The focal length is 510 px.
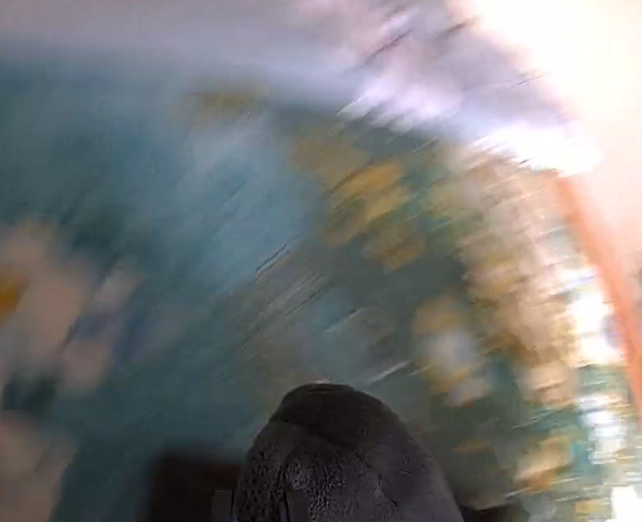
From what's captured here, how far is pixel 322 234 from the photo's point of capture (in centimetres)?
33.6

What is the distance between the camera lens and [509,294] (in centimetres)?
51.8

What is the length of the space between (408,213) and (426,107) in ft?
0.493

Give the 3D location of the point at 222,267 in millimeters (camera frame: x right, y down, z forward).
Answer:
(-52, 3, 265)

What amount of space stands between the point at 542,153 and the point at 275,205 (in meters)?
0.647

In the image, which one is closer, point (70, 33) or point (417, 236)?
point (70, 33)

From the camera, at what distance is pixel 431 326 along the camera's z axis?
379 millimetres

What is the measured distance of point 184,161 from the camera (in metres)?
0.282

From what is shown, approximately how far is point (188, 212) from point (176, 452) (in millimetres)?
128

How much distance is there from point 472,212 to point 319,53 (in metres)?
0.246

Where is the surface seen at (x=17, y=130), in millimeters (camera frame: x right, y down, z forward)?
(-148, -73, 217)

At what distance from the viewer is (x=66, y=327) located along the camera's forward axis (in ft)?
0.630

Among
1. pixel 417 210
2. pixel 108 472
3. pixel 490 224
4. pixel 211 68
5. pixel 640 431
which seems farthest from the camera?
pixel 640 431

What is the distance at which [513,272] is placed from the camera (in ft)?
1.831

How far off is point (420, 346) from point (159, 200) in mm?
208

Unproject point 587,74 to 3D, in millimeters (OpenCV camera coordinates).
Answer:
(1083, -794, 1748)

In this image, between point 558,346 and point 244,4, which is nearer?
point 244,4

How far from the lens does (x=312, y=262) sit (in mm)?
316

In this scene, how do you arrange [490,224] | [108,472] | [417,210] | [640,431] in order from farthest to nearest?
[640,431], [490,224], [417,210], [108,472]

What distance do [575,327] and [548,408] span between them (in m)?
0.232

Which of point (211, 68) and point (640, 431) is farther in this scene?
point (640, 431)

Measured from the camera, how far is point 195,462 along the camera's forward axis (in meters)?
0.203

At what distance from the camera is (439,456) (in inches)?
12.59
